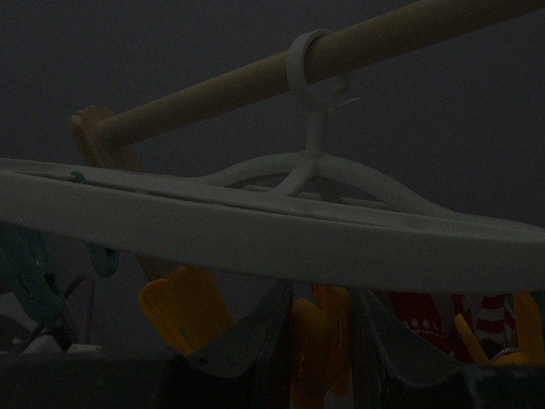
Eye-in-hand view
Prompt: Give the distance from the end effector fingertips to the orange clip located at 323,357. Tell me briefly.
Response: 4.1 centimetres away.

